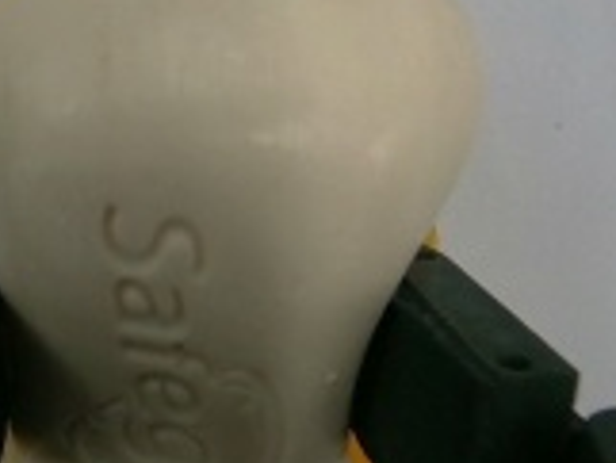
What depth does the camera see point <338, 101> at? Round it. approx. 7 centimetres
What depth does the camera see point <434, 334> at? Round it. approx. 8 centimetres
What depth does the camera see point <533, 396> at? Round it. approx. 7 centimetres
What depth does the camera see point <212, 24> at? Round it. approx. 7 centimetres
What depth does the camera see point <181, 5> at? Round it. approx. 7 centimetres
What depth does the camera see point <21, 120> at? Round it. approx. 7 centimetres
